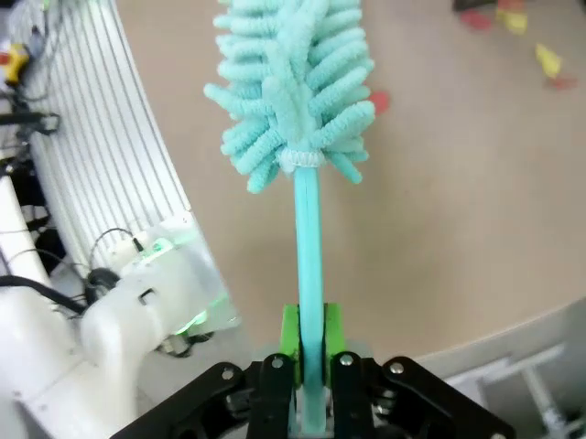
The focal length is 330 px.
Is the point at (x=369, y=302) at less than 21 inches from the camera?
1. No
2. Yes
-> 2
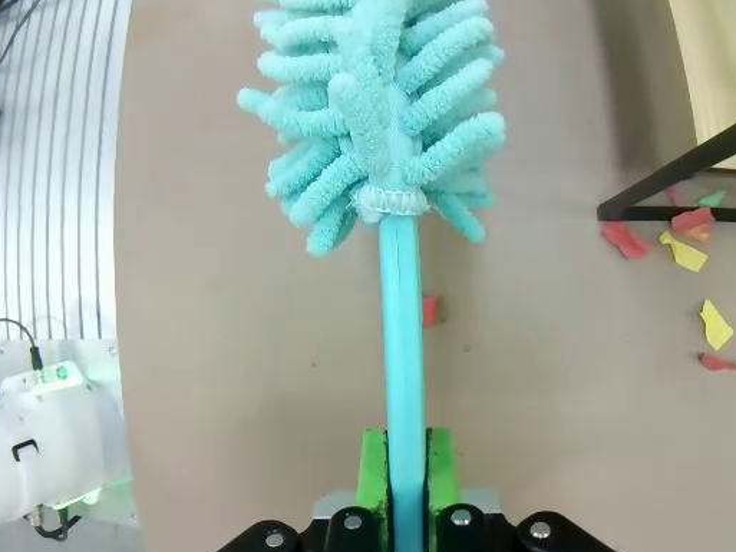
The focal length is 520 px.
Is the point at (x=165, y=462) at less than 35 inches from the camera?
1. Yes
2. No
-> 1
